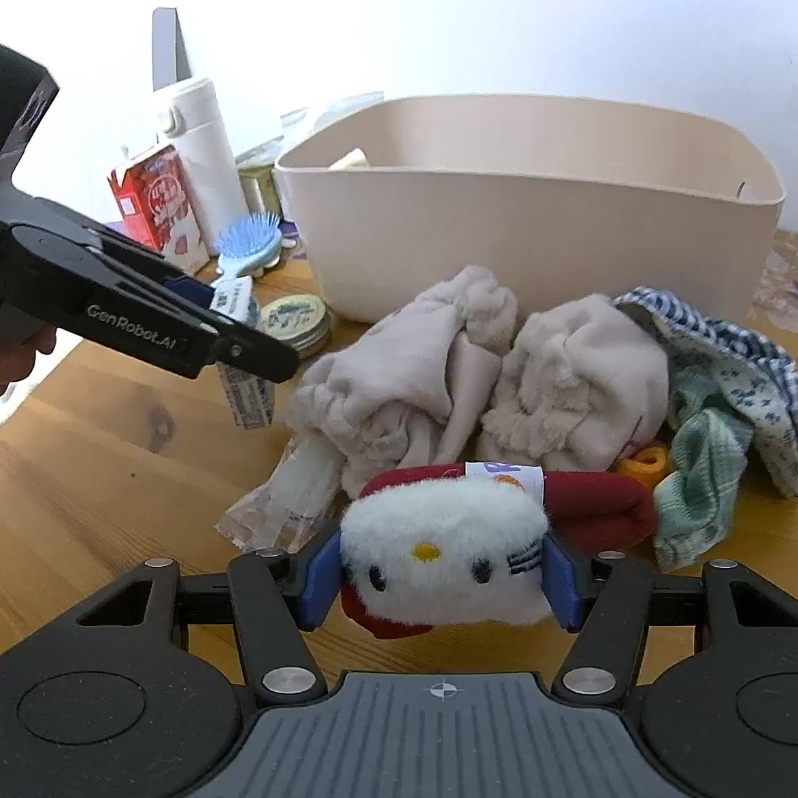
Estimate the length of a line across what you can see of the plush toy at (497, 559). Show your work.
Real size ≈ 4.2 cm
Edge pixels: (488, 464), (504, 621)
Size in the image = √((504 − 488)² + (621 − 464)²) = 158 px
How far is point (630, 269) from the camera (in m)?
0.229
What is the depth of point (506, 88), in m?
0.431
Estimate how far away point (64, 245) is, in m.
0.145
